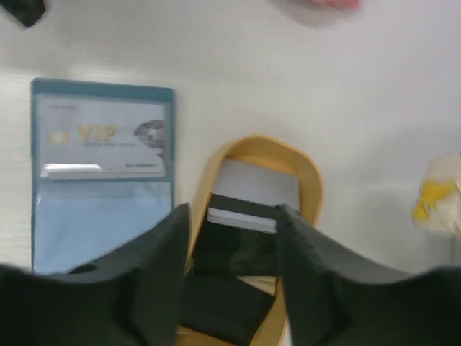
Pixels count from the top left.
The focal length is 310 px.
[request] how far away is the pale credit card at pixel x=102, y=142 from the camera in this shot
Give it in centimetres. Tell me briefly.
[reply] In camera coordinates, the pale credit card at pixel x=102, y=142 has a depth of 23.8 cm.
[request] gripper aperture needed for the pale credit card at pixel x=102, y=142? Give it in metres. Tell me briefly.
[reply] The pale credit card at pixel x=102, y=142 measures 0.061 m across.
